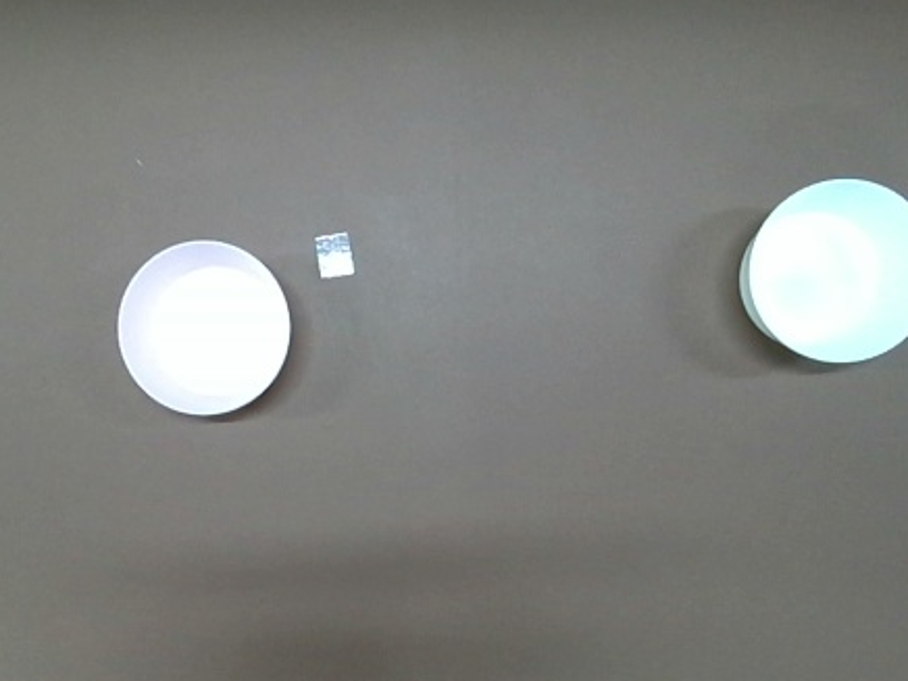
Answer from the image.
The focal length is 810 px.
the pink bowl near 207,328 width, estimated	0.122 m
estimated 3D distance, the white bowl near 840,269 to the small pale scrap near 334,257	0.349 m
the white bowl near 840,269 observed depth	0.548 m
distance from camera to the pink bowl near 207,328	0.592 m
